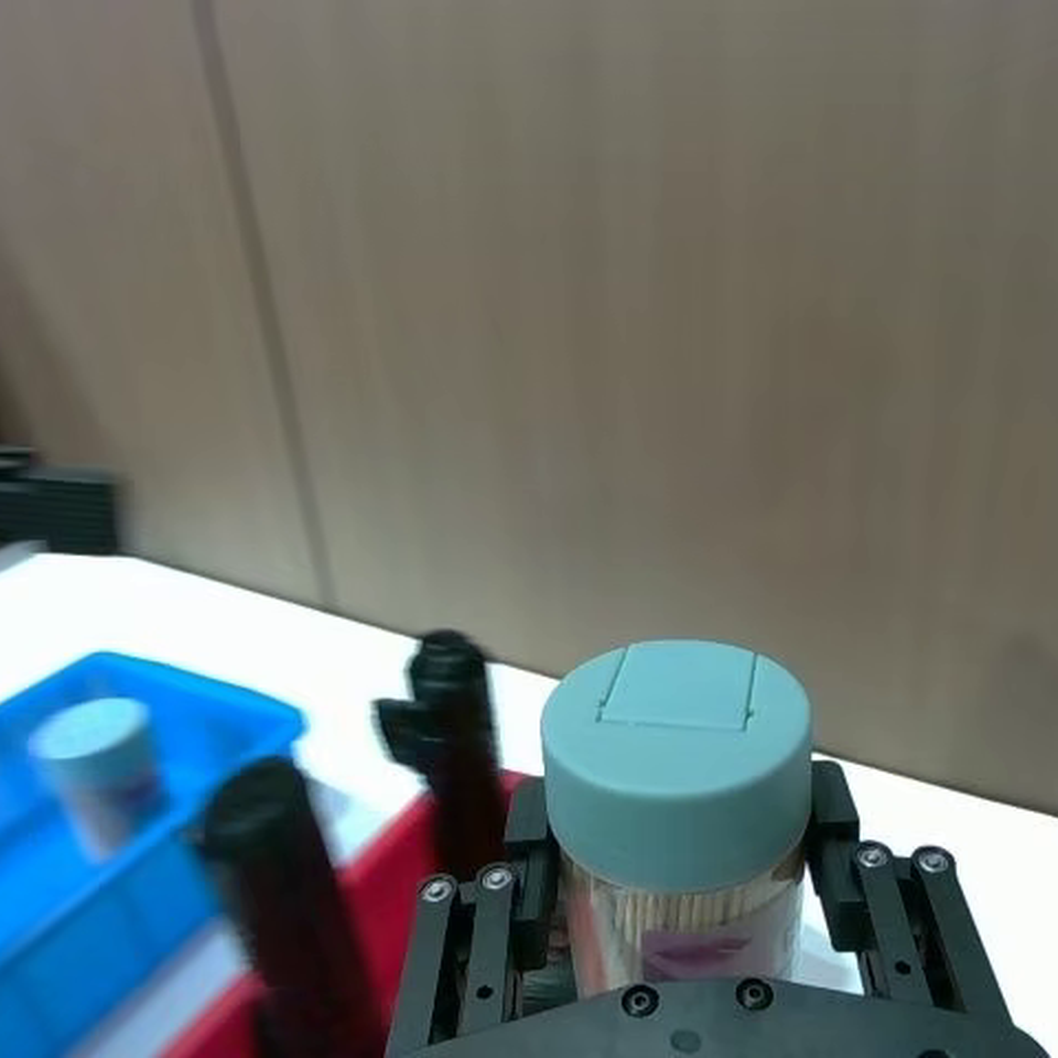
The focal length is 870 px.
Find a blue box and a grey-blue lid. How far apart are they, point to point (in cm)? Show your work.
Blue box: at (62, 931), depth ≈ 36.2 cm
Grey-blue lid: at (675, 739), depth ≈ 13.6 cm
Difference across the image ≈ 28.8 cm
Depth difference = 36.2 − 13.6 = 22.6 cm
Total distance = √(difference across the image² + depth difference²) = √(28.8² + 22.6²) = 36.6 cm
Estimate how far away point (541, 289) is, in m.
0.509
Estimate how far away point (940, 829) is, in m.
0.492
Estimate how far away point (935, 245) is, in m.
0.404
